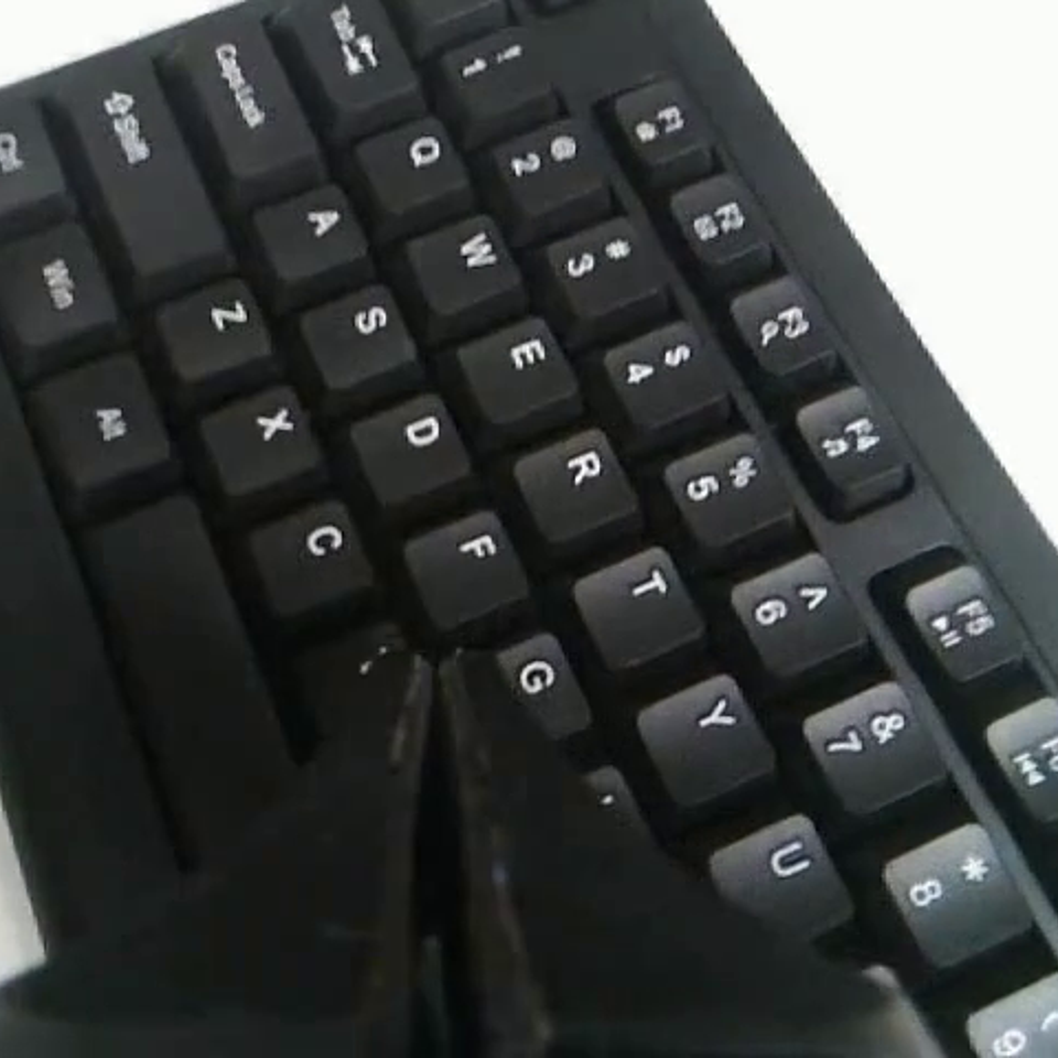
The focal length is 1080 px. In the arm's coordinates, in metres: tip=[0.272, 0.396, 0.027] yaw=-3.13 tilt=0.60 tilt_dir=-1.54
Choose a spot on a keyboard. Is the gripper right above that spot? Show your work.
Keyboard: pixel (329, 331)
Spot straight below the gripper: (430, 783)
Offset right in the image ~ -0.015 m
Offset up in the image ~ 0.064 m
Image right, in the arm's axes = (cos(yaw), sin(yaw)) = (cos(-3.13), sin(-3.13)) = (-1.000, -0.012)
Image up, in the arm's axes = (-sin(yaw), cos(yaw)) = (0.012, -1.000)
Move = offset right * image right + offset up * image up = -0.015 * (-1.000, -0.012) + 0.064 * (0.012, -1.000) = (0.016, -0.064) m
New position = tip + move = (0.272, 0.396) + (0.016, -0.064) = (0.288, 0.332) m
Distance to move = sqrt(0.016**2 + (-0.064)**2) = 0.066 m
Lined up (within 0.02 m)? 0.066 >= 0.02, so no
